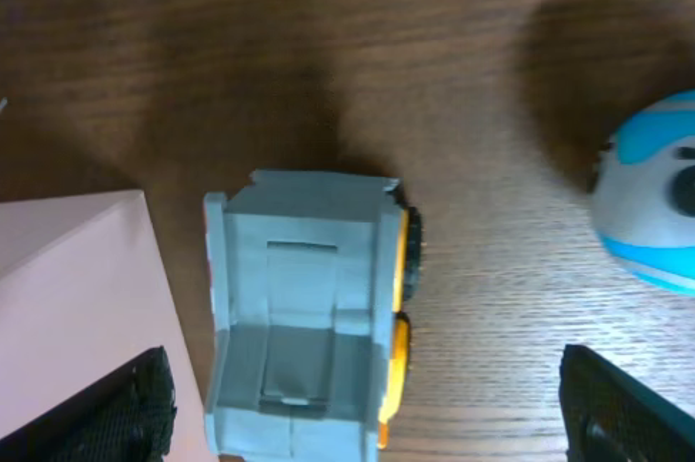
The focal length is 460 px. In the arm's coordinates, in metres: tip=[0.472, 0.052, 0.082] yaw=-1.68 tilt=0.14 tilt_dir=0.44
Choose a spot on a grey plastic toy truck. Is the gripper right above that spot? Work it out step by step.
Grey plastic toy truck: at (316, 234)
Where the gripper would land: (360, 312)
Error right in the picture ≈ -0.011 m
Error up in the picture ≈ 0.021 m
Picture right, in the arm's axes = (cos(yaw), sin(yaw)) = (cos(-1.68), sin(-1.68)) = (-0.109, -0.994)
Picture up, in the arm's axes = (-sin(yaw), cos(yaw)) = (0.994, -0.109)
Move = error right × picture right + error up × picture up = -0.011 × (-0.109, -0.994) + 0.021 × (0.994, -0.109) = (0.022, 0.009) m
Target = tip + move = (0.472, 0.052) + (0.022, 0.009) = (0.494, 0.061) m
Distance to move = √(0.022² + 0.009²) = 0.024 m
Lined up (within 0.02 m)? 0.024 ≥ 0.02, so no
